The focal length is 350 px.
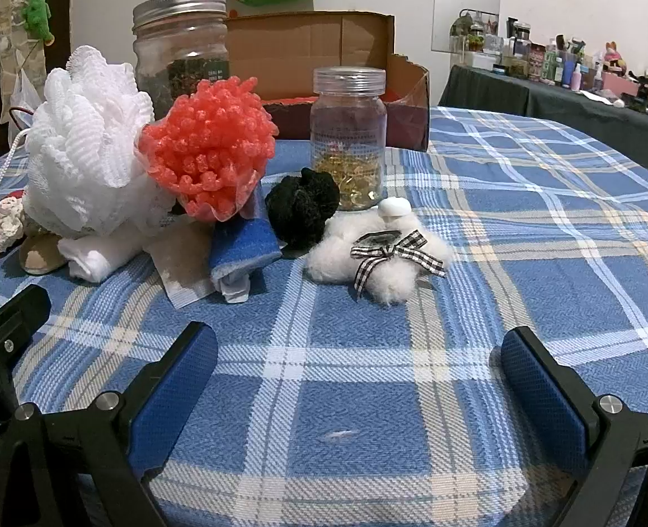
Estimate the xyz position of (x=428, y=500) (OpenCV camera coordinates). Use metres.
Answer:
(0.024, 0.059, 0.067)

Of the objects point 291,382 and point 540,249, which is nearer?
point 291,382

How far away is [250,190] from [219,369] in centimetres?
6.1

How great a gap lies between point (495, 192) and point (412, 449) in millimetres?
185

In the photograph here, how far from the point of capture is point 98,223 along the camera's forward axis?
12.7cm

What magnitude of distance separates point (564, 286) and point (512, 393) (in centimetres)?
7.0

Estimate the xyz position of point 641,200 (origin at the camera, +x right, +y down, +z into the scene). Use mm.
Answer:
(265, -45, 194)

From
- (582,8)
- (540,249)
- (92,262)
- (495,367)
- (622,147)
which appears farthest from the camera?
(582,8)

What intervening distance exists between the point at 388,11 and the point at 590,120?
890 millimetres

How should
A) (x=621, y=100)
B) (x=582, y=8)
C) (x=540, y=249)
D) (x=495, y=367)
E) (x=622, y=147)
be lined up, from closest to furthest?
(x=495, y=367)
(x=540, y=249)
(x=622, y=147)
(x=621, y=100)
(x=582, y=8)

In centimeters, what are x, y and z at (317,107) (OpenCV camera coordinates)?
(-0.5, -8.4, 17.3)

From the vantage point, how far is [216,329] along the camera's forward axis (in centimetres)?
12.0

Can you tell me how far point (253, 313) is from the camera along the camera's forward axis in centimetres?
12.7

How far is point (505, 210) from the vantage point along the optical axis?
188 mm

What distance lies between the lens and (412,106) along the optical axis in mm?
254

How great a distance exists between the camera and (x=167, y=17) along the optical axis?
0.422 ft

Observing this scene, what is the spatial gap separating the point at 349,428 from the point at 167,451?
0.050 meters

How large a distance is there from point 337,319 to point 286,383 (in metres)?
0.033

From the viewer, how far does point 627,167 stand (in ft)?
0.813

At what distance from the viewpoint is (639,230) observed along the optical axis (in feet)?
0.516

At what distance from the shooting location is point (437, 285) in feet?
0.450

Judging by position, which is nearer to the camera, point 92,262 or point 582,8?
point 92,262

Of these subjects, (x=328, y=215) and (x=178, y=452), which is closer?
(x=178, y=452)
